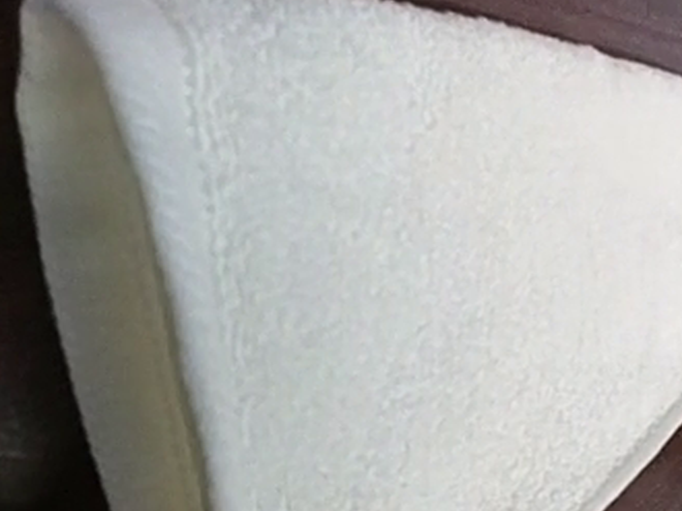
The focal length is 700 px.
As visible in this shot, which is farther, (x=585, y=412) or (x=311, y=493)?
(x=585, y=412)

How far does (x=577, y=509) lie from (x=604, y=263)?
79 mm

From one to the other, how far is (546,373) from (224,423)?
116mm

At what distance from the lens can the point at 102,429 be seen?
0.096m

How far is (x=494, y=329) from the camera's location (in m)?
0.158

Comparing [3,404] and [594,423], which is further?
[594,423]

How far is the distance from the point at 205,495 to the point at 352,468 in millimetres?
49

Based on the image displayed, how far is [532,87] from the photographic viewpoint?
0.166 m

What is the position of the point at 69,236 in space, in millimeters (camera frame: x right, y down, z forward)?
(-37, -3, 90)

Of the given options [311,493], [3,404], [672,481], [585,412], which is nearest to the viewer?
[3,404]

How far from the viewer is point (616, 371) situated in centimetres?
21.3

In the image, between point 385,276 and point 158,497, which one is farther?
point 385,276

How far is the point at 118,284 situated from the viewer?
0.095 m

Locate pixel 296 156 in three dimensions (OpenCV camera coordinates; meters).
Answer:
(-0.007, -0.016, 0.114)

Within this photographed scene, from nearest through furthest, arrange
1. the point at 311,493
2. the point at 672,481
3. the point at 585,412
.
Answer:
the point at 311,493
the point at 585,412
the point at 672,481

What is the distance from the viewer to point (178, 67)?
9.4 cm

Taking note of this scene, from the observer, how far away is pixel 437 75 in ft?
0.461

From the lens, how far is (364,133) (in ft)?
0.409

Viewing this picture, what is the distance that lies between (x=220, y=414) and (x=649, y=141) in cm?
18.7

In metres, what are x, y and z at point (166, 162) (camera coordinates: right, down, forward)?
(-0.022, -0.012, 0.088)

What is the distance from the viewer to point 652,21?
9.58 inches

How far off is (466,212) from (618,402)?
0.371 feet
